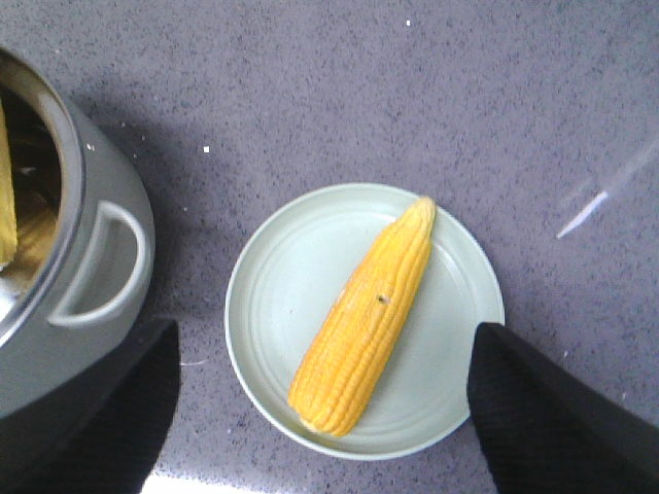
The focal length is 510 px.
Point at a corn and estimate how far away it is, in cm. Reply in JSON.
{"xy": [346, 357], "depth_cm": 32.7}
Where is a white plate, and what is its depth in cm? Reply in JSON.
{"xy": [291, 272], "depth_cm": 38.9}
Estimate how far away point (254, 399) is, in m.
0.34
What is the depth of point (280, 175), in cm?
42.9
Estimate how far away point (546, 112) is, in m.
0.45
